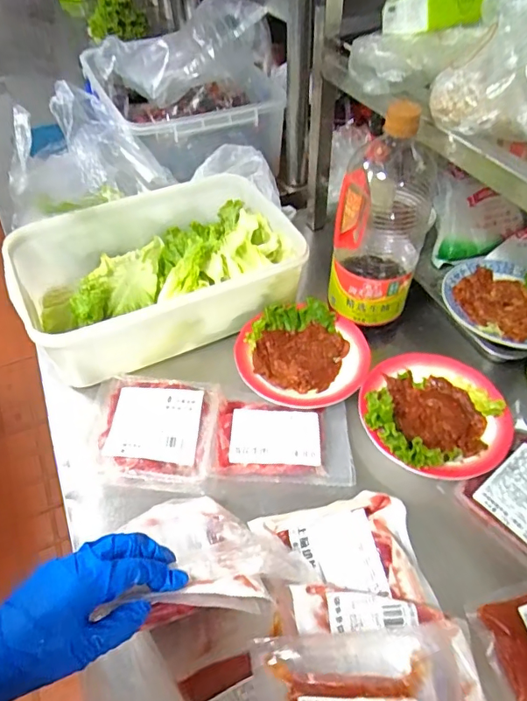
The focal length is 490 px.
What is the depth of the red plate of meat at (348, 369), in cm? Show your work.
Edges: (234, 359), (371, 359)
True size: about 17.5 cm
Apparent size = 371 - 234 = 137 px
Depth = focal length * true size / apparent size = 490 * 17.5 / 137 = 62.6 cm
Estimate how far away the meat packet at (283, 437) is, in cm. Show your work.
Edges: (212, 445), (351, 451)
True size: about 15.8 cm
Apparent size = sqrt((351 - 212)^2 + (451 - 445)^2) = 139 px
Depth = focal length * true size / apparent size = 490 * 15.8 / 139 = 55.7 cm
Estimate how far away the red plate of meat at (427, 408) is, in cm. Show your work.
Edges: (359, 416), (511, 416)
True size: about 17.5 cm
Apparent size = 511 - 359 = 152 px
Depth = focal length * true size / apparent size = 490 * 17.5 / 152 = 56.4 cm
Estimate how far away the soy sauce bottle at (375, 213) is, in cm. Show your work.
Edges: (407, 99), (361, 326)
True size: about 28.6 cm
Apparent size = sqrt((407 - 361)^2 + (326 - 99)^2) = 232 px
Depth = focal length * true size / apparent size = 490 * 28.6 / 232 = 60.4 cm
